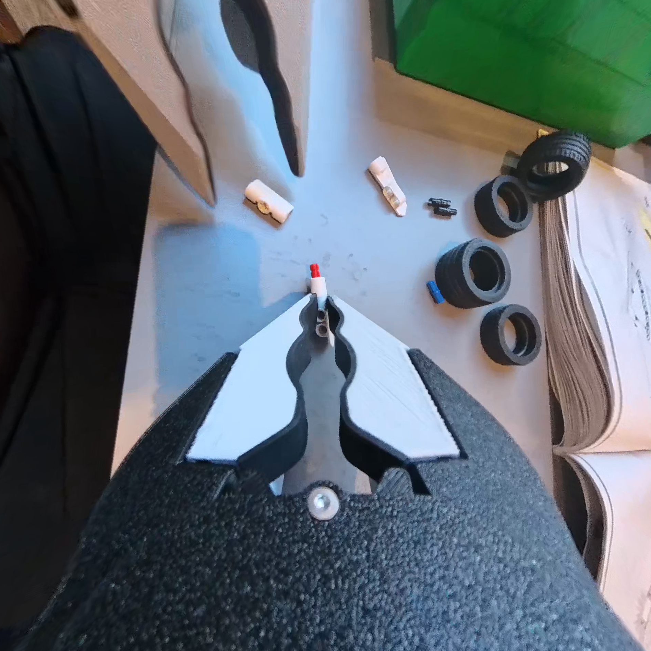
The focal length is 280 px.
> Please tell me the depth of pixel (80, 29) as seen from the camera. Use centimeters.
About 8.3 cm.
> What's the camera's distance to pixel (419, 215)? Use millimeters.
About 190 mm.
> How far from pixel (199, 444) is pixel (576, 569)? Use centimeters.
About 7.6 cm.
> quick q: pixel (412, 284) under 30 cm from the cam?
Yes.
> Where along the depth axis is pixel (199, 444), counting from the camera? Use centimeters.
About 6.6 cm.
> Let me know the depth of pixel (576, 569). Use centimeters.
About 4.7 cm.
